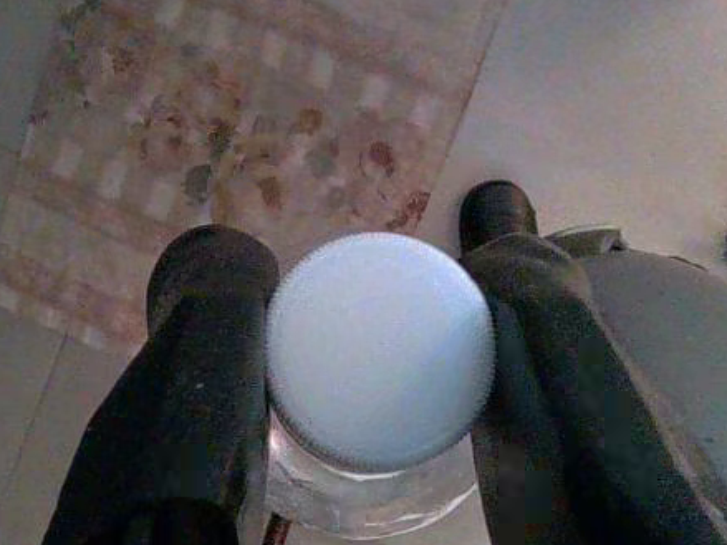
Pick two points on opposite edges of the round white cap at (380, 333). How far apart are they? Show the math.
True size ~ 2.8 cm
Edges: (380, 234), (380, 471)
Size in the image = 471 - 234 = 237 px
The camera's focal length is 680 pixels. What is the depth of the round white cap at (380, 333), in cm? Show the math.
Depth = focal length * true size / size in the image = 680 * 2.8 / 237 = 8.0 cm
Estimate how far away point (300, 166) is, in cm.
64.9
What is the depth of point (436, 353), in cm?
8.0
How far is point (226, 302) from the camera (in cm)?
7.8
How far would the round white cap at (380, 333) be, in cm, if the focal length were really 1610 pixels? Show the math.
Depth = focal length * true size / size in the image = 1610 * 2.8 / 237 = 19.0 cm
